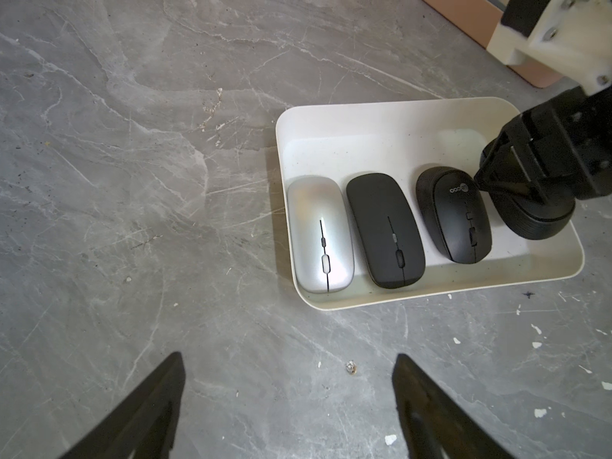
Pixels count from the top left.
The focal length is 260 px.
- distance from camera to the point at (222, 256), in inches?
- 9.6 inches.
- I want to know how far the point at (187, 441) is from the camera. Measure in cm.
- 20.0 centimeters.
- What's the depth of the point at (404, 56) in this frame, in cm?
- 35.7 centimeters.
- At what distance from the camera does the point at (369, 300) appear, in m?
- 0.237 meters.
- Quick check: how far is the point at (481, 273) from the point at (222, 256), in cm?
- 26.2 centimeters.
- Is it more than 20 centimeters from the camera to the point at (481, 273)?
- Yep.
